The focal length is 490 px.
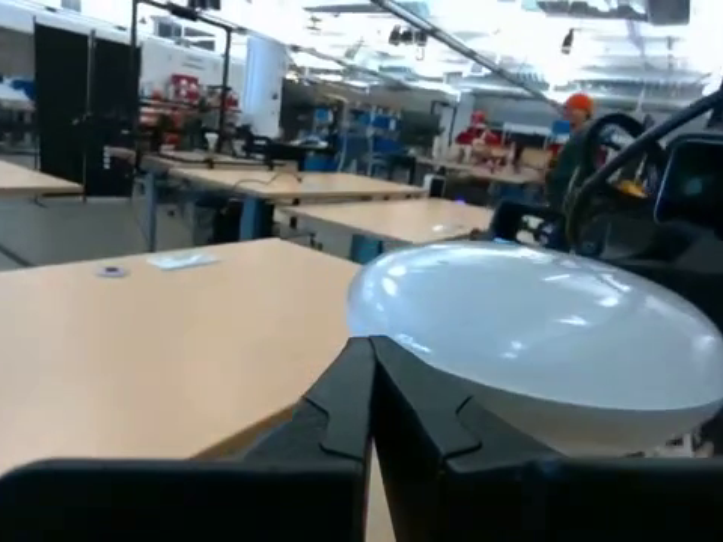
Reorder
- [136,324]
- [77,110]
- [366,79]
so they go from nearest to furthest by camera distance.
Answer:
[136,324] < [77,110] < [366,79]

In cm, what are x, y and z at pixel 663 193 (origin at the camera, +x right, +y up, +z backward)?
(14.2, 3.6, -23.7)

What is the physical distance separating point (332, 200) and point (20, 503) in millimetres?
2809

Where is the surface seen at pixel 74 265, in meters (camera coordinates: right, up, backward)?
(-0.660, 0.012, -1.077)

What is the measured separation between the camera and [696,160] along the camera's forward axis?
22.9 centimetres

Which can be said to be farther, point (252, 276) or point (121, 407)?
point (252, 276)

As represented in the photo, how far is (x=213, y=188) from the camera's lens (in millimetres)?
2569

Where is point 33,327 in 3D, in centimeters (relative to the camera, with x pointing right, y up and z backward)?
(-53.8, -9.3, -76.3)

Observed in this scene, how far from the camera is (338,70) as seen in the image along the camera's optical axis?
16.882 feet

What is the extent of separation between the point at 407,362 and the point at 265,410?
1.971 ft

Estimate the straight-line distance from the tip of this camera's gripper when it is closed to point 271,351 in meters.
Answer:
0.736

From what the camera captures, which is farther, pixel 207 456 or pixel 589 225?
pixel 207 456

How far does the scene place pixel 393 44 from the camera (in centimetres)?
524.2

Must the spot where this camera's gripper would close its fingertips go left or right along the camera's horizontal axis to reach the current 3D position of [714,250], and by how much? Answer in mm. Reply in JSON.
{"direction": "right", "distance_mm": 133}

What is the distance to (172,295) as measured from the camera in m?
0.996

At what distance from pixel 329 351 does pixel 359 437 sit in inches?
31.58

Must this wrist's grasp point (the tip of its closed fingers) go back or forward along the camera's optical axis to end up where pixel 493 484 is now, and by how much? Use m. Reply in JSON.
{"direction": "back", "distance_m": 0.062}

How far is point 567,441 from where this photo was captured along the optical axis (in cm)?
11.5

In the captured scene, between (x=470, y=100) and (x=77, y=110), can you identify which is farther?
(x=470, y=100)

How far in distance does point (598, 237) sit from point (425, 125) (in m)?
5.155

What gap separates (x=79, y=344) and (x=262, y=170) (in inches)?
102.49

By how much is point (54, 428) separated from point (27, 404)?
0.068m

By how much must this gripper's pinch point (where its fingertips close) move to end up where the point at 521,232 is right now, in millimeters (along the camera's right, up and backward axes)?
(85, 41, -167)

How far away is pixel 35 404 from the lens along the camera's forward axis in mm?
576

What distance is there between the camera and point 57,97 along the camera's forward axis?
10.913 ft

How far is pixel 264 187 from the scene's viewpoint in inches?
102.86

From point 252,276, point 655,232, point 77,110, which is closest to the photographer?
point 655,232
